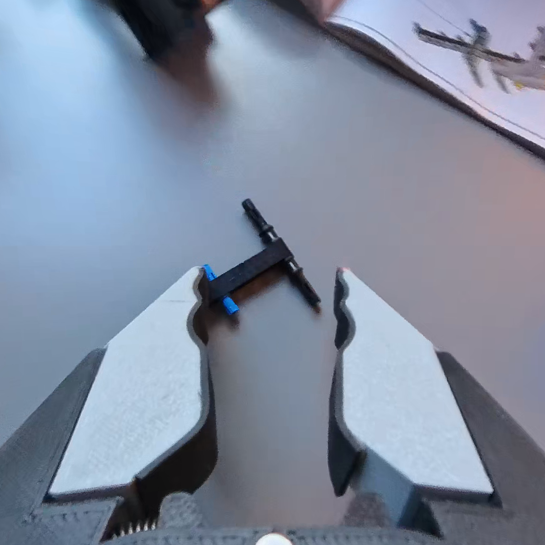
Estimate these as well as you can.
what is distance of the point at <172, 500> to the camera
Approximately 2.2 in.
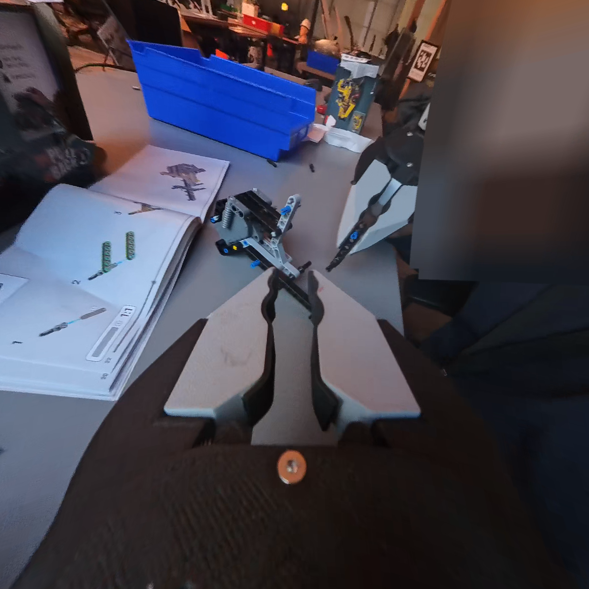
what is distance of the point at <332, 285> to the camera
Approximately 4.6 in.
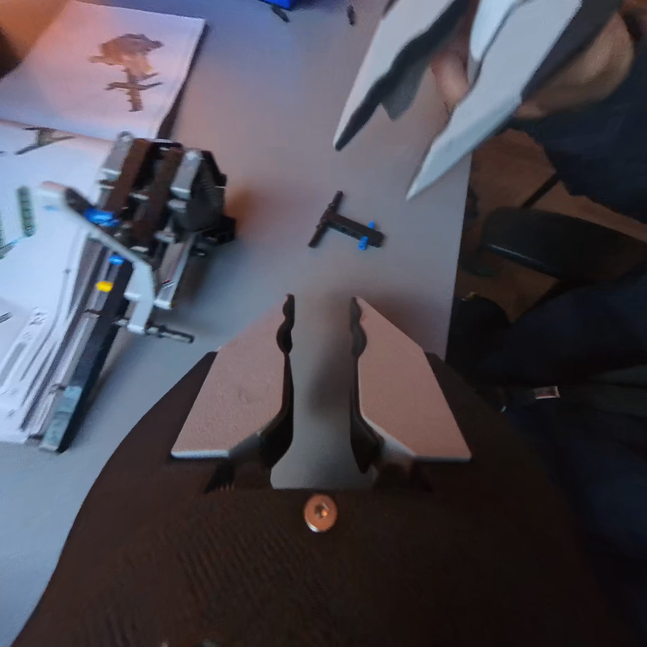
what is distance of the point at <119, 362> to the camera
Approximately 5.9 in.
